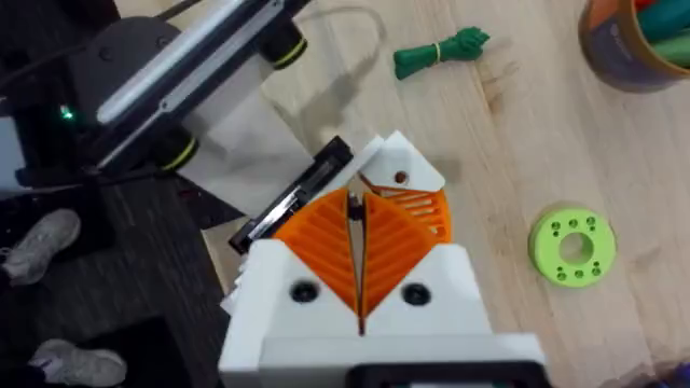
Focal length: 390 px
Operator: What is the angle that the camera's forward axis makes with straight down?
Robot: 6°
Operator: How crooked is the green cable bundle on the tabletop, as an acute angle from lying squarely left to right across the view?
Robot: 15°
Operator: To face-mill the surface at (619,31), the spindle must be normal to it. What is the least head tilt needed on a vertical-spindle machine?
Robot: 84°
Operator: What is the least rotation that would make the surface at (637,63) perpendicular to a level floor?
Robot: 5°
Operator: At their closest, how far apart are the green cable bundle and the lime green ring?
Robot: 0.185 metres
